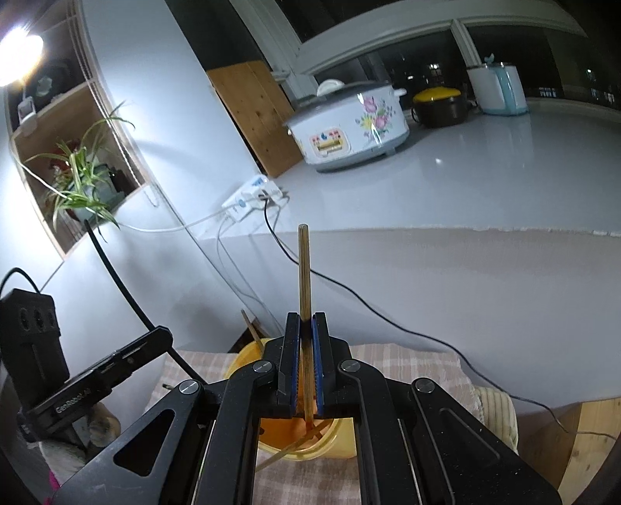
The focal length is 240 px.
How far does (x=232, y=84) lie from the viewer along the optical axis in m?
0.60

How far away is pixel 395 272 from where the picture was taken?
0.880 ft

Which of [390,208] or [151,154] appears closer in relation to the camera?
[390,208]

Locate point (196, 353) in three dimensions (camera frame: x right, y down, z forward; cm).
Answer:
(-26.1, 22.8, 49.4)

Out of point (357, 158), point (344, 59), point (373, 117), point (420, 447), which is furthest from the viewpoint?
point (344, 59)

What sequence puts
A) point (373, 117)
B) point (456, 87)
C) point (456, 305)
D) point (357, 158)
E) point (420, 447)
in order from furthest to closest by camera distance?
point (456, 87) → point (357, 158) → point (373, 117) → point (456, 305) → point (420, 447)

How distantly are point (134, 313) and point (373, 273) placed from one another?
546mm

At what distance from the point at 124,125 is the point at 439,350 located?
79.9 centimetres

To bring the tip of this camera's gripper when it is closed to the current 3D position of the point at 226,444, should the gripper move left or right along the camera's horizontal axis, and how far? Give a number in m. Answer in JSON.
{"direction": "left", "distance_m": 0.021}

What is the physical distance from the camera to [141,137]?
0.43 m

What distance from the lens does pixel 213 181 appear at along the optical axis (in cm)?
60.7

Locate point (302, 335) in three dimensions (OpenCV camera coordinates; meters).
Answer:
(-0.002, 0.038, 0.114)

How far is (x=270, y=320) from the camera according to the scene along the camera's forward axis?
67.9cm

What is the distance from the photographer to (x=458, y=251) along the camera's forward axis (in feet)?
0.65

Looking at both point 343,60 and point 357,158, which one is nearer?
point 357,158

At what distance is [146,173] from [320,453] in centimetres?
62.8

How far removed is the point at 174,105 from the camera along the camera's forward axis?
48.1 centimetres

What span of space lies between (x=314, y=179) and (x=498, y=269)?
421 mm

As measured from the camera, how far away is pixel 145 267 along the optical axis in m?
0.49

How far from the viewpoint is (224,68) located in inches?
22.26

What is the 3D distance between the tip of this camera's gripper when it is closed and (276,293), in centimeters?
39.4

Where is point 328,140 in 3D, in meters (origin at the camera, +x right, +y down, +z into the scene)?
(0.042, -0.221, 0.412)

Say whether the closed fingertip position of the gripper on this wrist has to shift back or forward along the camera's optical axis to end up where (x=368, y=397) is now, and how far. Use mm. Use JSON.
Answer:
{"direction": "back", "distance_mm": 68}

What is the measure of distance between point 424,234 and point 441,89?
1.642ft

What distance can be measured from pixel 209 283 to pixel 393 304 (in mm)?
502

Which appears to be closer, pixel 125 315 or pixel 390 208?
pixel 390 208

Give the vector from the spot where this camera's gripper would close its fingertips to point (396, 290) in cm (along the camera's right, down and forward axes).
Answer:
(11.3, 0.5, 15.7)
